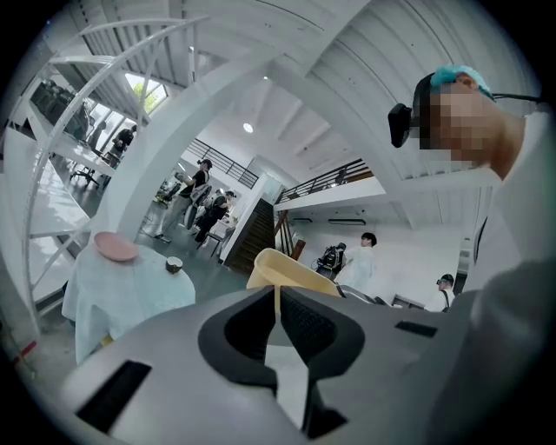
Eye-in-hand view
Query: Where in the image can you see any container?
Result: (283, 269)
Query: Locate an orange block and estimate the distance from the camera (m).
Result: I can't see the orange block here.
Query: Less than 1 meter from the camera: is that where the spot at pixel (373, 226) is?
Result: No.
